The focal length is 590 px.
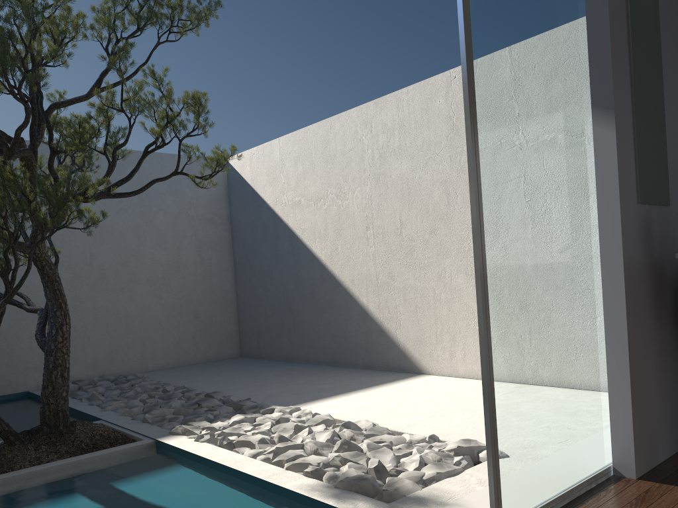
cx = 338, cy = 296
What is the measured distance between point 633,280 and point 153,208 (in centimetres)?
611

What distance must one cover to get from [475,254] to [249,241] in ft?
19.8

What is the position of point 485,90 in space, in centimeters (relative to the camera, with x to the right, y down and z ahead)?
(52, -74, 209)

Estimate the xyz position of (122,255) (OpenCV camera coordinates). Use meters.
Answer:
(-2.63, -0.50, 7.12)

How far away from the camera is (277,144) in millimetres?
7166

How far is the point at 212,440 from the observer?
371 cm

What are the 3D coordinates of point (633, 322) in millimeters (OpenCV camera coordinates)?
(1299, 115, 2586)

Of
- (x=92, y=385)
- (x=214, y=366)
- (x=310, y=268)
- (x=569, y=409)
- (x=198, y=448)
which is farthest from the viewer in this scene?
(x=214, y=366)

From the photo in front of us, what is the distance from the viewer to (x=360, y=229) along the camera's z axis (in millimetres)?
6182

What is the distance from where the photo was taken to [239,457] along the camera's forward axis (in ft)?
11.0

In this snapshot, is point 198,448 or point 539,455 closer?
point 539,455

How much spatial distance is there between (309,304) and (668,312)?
452 cm

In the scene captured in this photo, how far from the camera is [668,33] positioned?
2947mm

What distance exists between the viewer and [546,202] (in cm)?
235

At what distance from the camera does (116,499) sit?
2.94 meters

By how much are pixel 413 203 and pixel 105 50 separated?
3005 millimetres

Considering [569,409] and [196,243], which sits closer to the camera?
[569,409]

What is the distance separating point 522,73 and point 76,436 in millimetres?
3381

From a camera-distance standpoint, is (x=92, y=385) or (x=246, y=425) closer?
(x=246, y=425)

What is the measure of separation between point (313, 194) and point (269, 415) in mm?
3197

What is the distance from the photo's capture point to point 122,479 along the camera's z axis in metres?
3.24

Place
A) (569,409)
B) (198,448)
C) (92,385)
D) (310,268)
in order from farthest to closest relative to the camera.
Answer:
(310,268), (92,385), (198,448), (569,409)

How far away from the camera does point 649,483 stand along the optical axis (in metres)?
2.50
